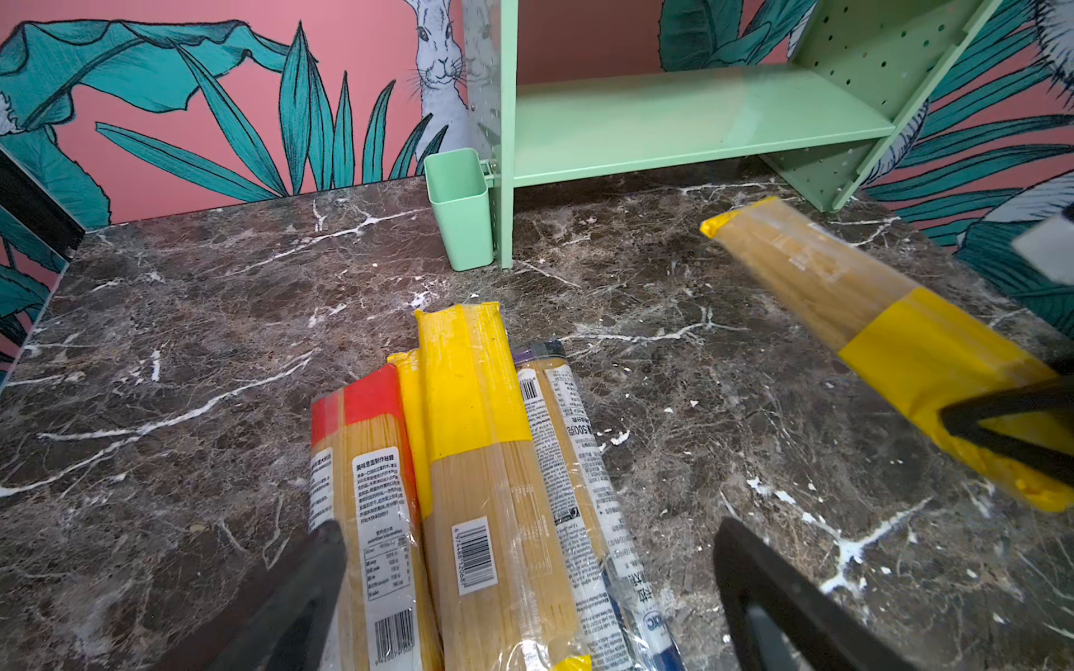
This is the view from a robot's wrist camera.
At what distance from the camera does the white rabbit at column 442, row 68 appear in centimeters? Roughly 53.6 cm
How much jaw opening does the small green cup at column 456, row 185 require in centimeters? Roughly 5.7 cm
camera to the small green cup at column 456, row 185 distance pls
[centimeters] Roughly 44.9 cm
